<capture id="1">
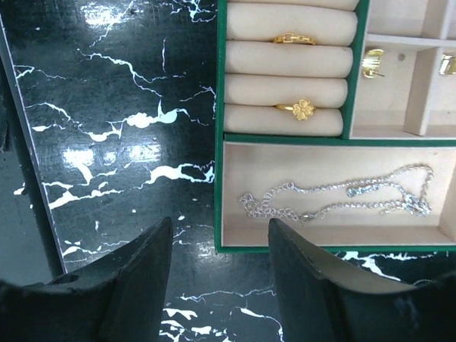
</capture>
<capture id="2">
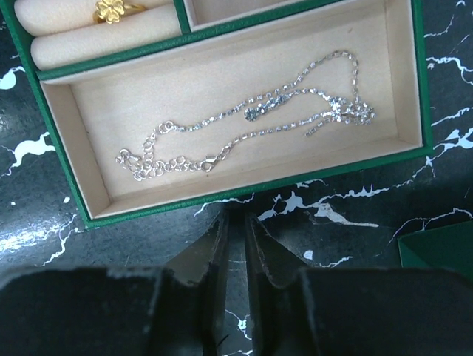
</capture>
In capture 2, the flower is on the left.
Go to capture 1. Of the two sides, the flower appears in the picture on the right.
